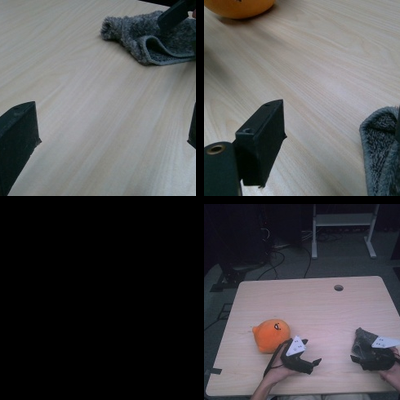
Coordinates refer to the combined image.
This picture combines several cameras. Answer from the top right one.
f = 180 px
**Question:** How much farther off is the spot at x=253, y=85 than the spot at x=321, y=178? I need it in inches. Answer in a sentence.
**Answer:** From the viewpoint, the spot at x=253, y=85 is farther than the spot at x=321, y=178 by approximately 3.2 inches.

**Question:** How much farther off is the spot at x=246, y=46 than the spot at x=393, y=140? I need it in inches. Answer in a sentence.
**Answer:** From the viewpoint, the spot at x=246, y=46 is farther than the spot at x=393, y=140 by approximately 5.6 inches.

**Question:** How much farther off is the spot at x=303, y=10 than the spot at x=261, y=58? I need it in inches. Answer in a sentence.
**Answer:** From the viewpoint, the spot at x=303, y=10 is farther than the spot at x=261, y=58 by approximately 2.5 inches.

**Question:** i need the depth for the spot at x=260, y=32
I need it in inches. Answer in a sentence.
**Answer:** The z-distance from the camera to the spot at x=260, y=32 is 11.3 inches.

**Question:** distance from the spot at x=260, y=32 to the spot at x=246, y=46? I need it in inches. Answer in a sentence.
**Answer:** Measured point to point, the spot at x=260, y=32 and the spot at x=246, y=46 are 1.4 inches apart.

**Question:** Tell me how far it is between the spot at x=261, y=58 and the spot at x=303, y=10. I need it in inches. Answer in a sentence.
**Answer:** In the real scene, the spot at x=261, y=58 and the spot at x=303, y=10 are separated by 5.1 inches, point to point.

